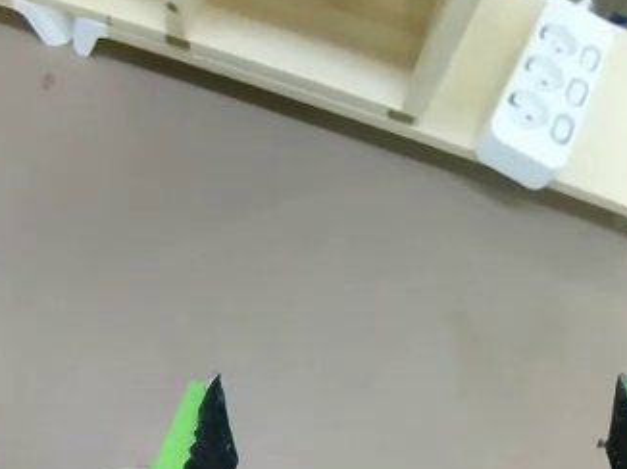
Query: How much jaw opening does the power strip require in centimetres?
Result: Approx. 7 centimetres
Query: How far back from the lens is the power strip in centimetres?
Result: Approx. 56 centimetres
